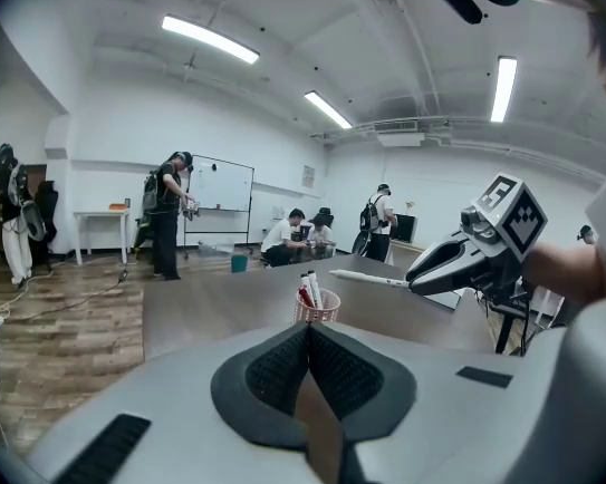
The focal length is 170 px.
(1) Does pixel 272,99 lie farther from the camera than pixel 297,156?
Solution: no
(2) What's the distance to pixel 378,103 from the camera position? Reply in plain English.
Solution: Judging by eye, pixel 378,103 is 2.6 m from the camera.
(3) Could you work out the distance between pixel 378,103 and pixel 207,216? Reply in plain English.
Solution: The distance from pixel 378,103 to pixel 207,216 is 4.0 m.
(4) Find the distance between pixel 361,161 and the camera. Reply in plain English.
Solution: The z-distance from the camera to pixel 361,161 is 4.0 m.
